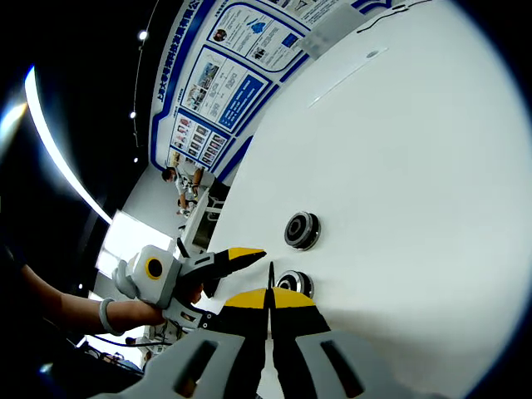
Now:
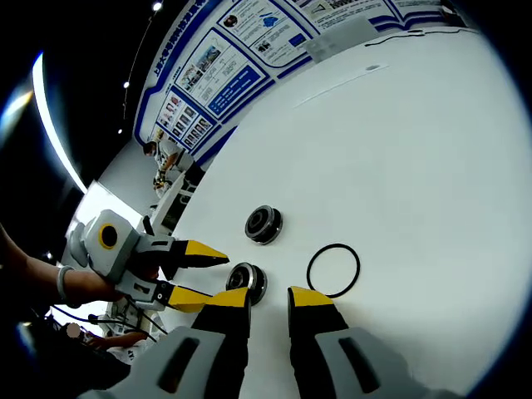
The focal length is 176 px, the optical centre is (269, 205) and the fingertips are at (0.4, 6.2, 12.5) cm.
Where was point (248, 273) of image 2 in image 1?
[295, 280]
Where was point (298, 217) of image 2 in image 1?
[334, 218]
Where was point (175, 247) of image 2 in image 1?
[218, 258]
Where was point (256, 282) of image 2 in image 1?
[304, 287]
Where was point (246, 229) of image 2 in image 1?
[286, 237]
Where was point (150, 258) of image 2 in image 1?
[194, 277]
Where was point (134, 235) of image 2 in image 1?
[176, 264]
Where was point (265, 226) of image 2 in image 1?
[305, 232]
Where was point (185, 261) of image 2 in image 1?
[229, 267]
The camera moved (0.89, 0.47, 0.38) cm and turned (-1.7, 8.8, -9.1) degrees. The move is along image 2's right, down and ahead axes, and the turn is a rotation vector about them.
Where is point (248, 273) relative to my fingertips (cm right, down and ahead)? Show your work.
Match in image 1: (295, 280)
Lens distortion: small
Corrected for the turn = (295, 280) rotated by (1.7, -8.8, 9.1) degrees = (256, 274)
Disparity in x = 256 - 248 = 8 px, too small to triangulate
Depth: about 15.4 cm
Right of the camera: about -1.9 cm
Down from the camera: about 6.3 cm
Offset = (right, down, depth) - fingertips = (-1.9, 6.3, 15.4) - (0.4, 6.2, 12.5) = (-2.3, 0.1, 2.9) cm
Would closing now pinch that exact spot? no
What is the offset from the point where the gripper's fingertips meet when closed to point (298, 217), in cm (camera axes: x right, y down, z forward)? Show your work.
Match in image 1: (334, 218)
Lens distortion: small
Corrected for the turn = (334, 218) rotated by (1.7, -8.8, 9.1) degrees = (302, 220)
Disparity in x = 302 - 298 = 4 px, too small to triangulate
Depth: about 18.1 cm
Right of the camera = (x - centre x) * depth / focal length = (298 - 269) * 18.1 / 176 = 3.0 cm
Down from the camera = (y - centre y) * depth / focal length = (217 - 205) * 18.1 / 176 = 1.2 cm
Offset = (right, down, depth) - fingertips = (3.0, 1.2, 18.1) - (0.4, 6.2, 12.5) = (2.6, -5.0, 5.6) cm
Would closing now pinch that exact spot? no
